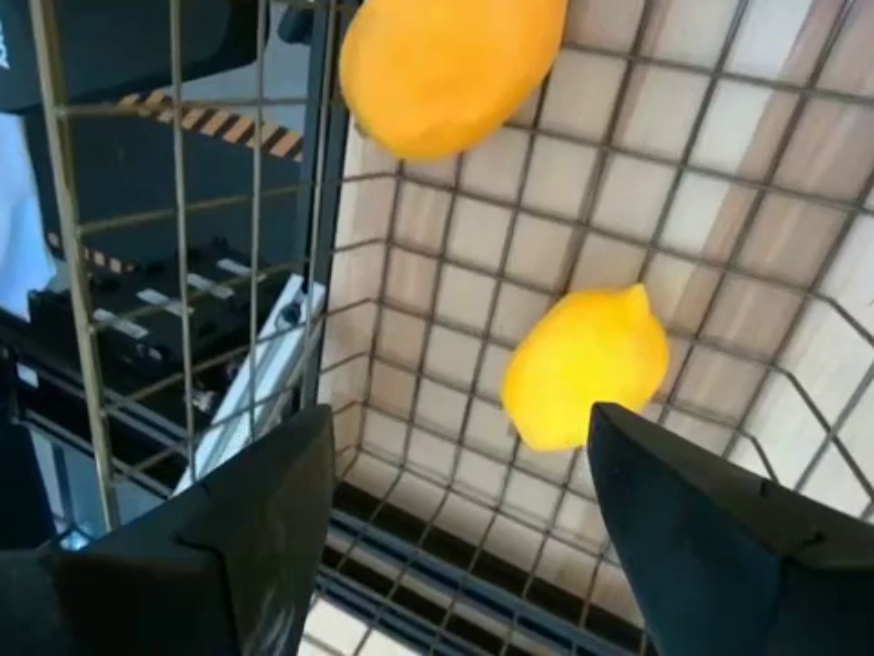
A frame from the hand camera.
- Please find the distance between the small yellow lemon at 589,361 and the gripper's fingertips.
- 9.0 centimetres
